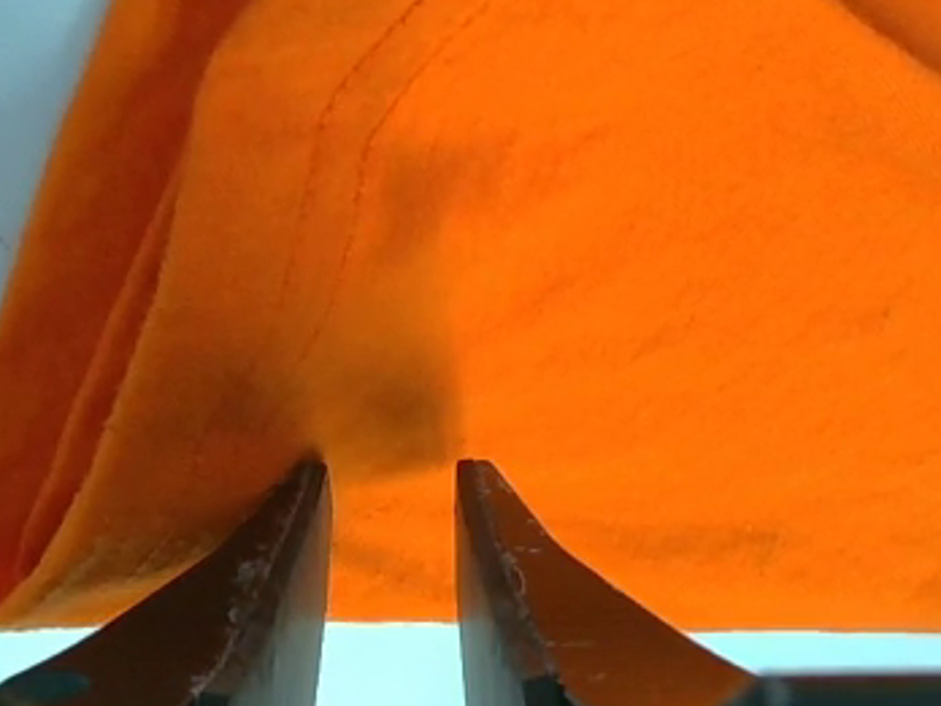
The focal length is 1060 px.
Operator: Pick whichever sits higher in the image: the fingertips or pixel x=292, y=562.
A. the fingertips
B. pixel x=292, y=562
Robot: A.
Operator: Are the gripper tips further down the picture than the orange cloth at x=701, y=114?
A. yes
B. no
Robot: A.
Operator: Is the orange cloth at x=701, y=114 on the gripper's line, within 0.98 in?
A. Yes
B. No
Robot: B.
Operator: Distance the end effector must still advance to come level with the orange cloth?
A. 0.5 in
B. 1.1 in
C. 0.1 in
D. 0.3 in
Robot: B.
